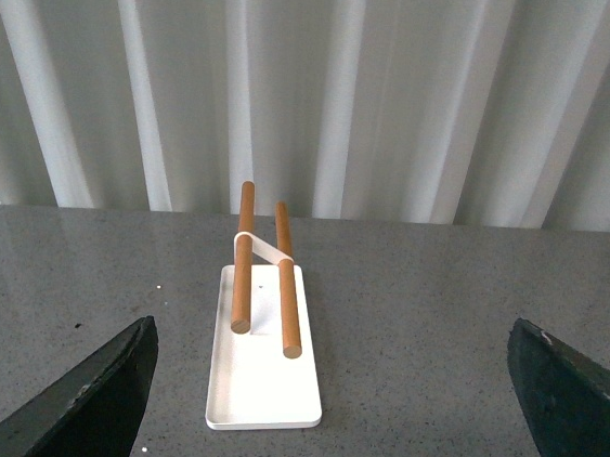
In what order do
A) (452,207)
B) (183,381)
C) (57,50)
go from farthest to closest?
(452,207), (57,50), (183,381)

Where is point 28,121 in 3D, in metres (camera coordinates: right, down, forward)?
(-0.439, -0.170, 0.673)

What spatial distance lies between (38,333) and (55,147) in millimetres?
323

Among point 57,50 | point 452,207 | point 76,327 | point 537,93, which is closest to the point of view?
point 76,327

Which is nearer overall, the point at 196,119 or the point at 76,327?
the point at 76,327

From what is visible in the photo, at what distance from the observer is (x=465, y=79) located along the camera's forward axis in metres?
0.619

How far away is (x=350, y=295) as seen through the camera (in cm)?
56.9

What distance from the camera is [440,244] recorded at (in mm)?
703

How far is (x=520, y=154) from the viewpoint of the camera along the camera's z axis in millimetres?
700

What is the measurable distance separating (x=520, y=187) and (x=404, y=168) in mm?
191

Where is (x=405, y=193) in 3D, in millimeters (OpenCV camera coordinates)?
(173, -60, 756)

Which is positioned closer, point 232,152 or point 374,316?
point 374,316

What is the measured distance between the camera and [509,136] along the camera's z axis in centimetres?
70.5

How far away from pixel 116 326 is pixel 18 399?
11.9cm

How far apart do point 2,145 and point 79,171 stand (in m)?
0.135

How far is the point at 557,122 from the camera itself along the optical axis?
2.135 feet

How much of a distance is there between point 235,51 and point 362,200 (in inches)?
12.36

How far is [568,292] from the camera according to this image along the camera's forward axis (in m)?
0.607

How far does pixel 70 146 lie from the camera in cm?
66.0

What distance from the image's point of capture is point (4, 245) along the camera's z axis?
61.8cm

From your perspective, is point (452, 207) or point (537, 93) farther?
point (452, 207)

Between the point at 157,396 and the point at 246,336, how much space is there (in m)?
0.117

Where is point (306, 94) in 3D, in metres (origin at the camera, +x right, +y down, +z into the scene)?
(0.001, -0.199, 0.652)
